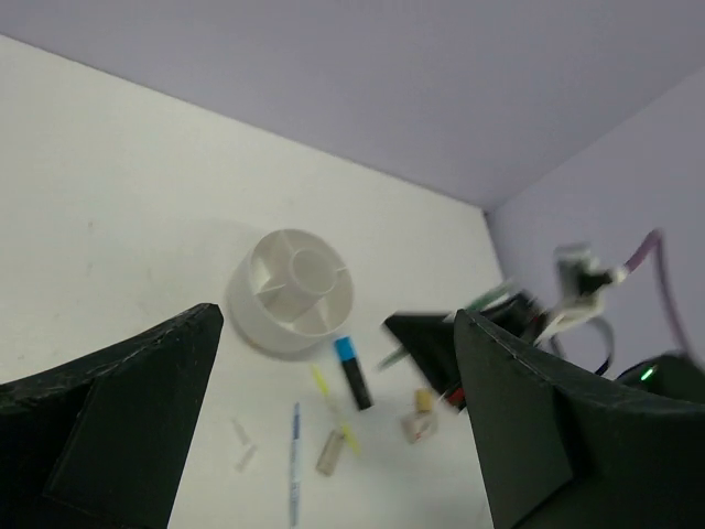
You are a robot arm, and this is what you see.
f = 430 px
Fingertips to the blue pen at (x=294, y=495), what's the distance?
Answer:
Approximately 438 mm
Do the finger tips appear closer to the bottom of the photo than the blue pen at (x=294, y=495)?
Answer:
No
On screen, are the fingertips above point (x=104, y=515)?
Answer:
Yes
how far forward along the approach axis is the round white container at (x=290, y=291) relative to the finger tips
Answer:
Approximately 222 mm
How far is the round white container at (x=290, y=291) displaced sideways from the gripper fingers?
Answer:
Left by 69 mm
